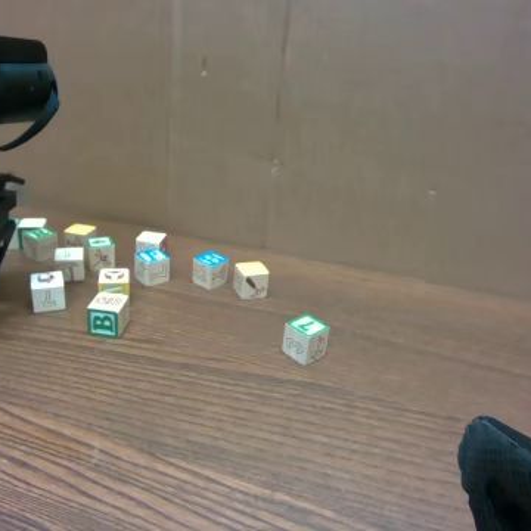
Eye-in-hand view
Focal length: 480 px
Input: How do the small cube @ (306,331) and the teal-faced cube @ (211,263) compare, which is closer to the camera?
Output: the small cube
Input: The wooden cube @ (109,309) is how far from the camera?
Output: about 434 millimeters
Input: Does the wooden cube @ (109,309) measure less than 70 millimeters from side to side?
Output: yes
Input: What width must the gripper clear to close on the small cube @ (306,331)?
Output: about 38 millimeters
